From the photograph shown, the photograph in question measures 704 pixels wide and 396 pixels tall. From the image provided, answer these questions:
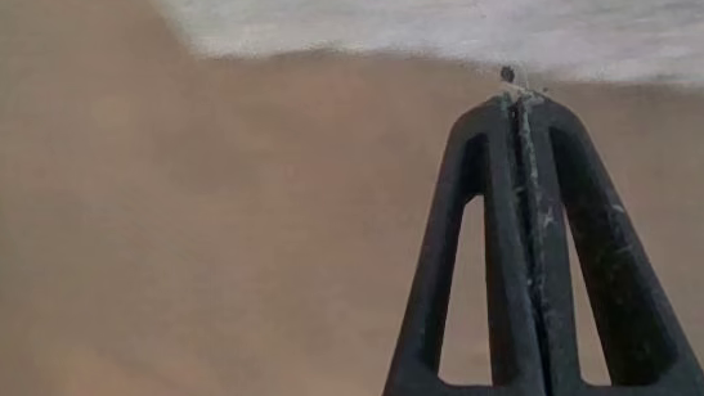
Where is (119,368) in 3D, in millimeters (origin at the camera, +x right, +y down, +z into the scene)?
(-130, 97, 494)

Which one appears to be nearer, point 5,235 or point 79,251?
point 79,251

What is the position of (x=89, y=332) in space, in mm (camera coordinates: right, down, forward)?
(-149, 77, 502)

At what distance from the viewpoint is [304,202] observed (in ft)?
1.08

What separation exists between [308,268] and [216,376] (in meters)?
0.11

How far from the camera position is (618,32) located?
0.684 ft

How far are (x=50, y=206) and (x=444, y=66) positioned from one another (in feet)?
0.98

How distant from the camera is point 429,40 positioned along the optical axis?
0.25 metres

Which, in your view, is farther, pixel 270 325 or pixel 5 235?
pixel 5 235

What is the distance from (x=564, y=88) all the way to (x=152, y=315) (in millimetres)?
287

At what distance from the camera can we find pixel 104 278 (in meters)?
0.47

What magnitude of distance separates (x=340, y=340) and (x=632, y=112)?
17.5cm

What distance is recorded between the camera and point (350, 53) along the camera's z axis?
0.28 metres

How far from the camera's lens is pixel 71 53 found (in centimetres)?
39.9

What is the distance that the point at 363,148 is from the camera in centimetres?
29.5

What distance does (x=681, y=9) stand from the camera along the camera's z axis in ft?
0.64

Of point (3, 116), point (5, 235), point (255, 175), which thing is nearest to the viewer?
point (255, 175)

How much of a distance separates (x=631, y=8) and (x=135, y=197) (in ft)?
0.91

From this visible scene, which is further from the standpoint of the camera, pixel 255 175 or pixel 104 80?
pixel 104 80

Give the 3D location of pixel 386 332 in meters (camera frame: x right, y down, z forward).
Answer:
(0.014, 0.053, 0.327)

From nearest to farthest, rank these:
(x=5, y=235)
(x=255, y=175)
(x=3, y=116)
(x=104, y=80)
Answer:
1. (x=255, y=175)
2. (x=104, y=80)
3. (x=3, y=116)
4. (x=5, y=235)

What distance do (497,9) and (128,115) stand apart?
0.21 m

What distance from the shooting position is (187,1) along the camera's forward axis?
0.33m
